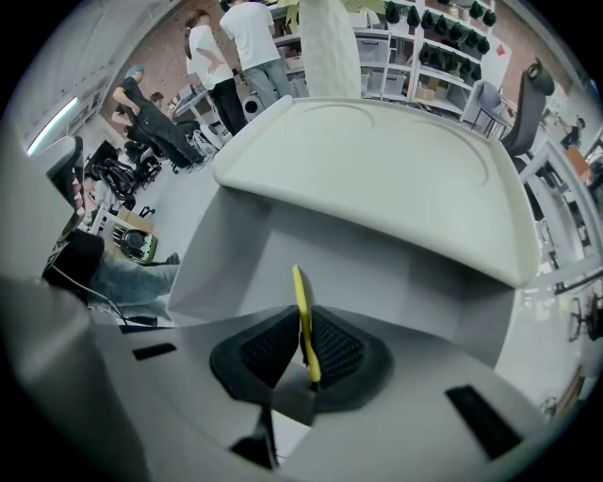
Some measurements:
**camera to pixel (220, 189) distance pls
(in metres)**
0.21 m.

**Who's farther from the camera here, pixel (198, 145) or pixel (220, 148)?**
Pixel (220, 148).

**Is pixel (196, 204) at less than 2.8 m from the camera? Yes or no?**
Yes.

**Estimate the distance that separates pixel (198, 145) and pixel (220, 189). (in metres)**
2.07 m.

